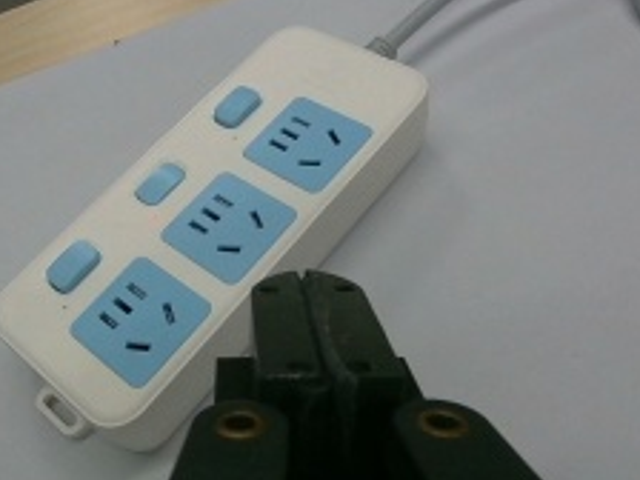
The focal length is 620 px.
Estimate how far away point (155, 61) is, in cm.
30.0
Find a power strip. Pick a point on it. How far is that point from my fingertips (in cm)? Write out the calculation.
Where the fingertips would meet: at (304, 321), depth ~ 11.4 cm
Power strip: at (218, 224), depth ~ 20.4 cm
Forward = object depth - fingertip depth = 20.4 - 11.4 = 9.0 cm
Right of the fingertips ~ -2.0 cm
Down from the fingertips ~ -2.6 cm
Distance = sqrt(forward**2 + right**2 + down**2) = sqrt(9.0**2 + (-2.0)**2 + (-2.6)**2) = 9.6 cm
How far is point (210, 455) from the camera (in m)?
0.07
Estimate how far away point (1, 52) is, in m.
0.36
